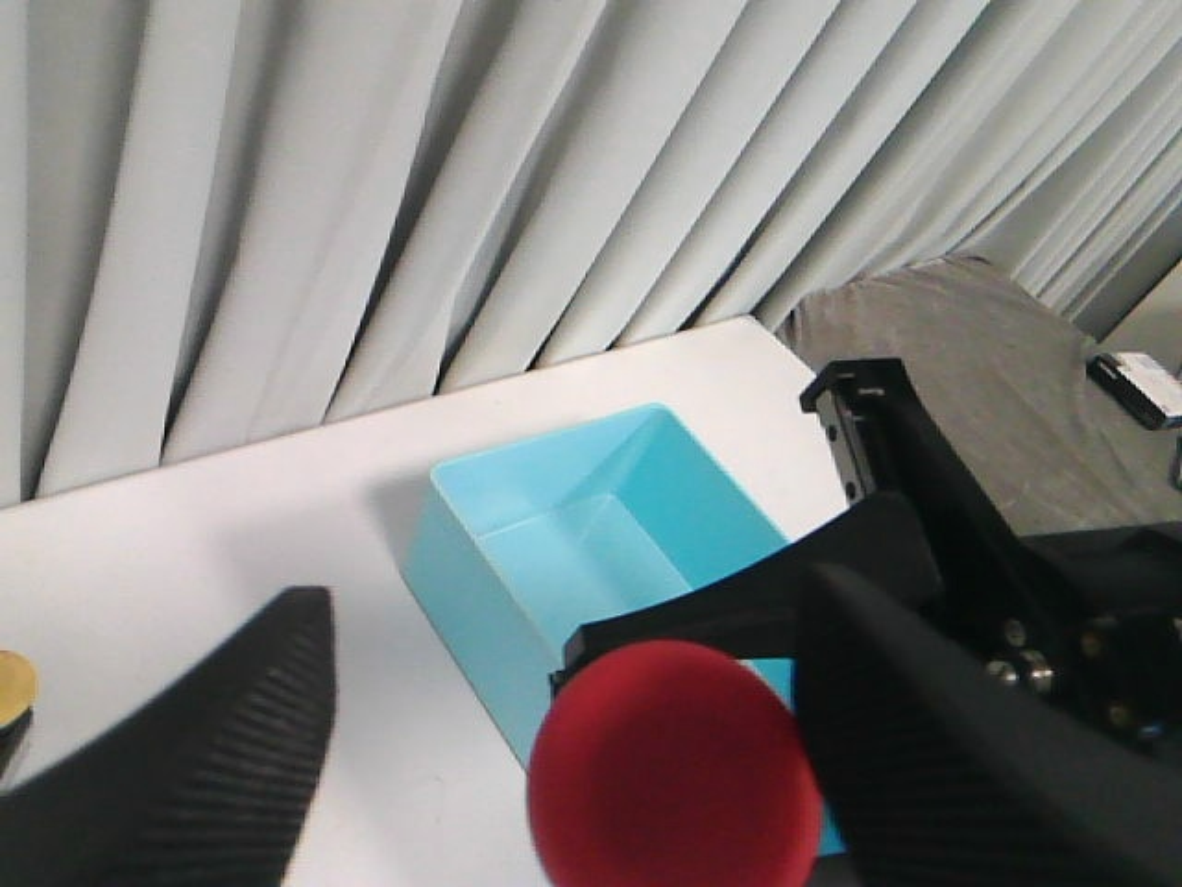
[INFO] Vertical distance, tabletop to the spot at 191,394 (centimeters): 6.6
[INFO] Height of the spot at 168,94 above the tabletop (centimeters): 30.3
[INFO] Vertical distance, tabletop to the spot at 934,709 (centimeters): 46.3
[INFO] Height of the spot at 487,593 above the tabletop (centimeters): 8.2
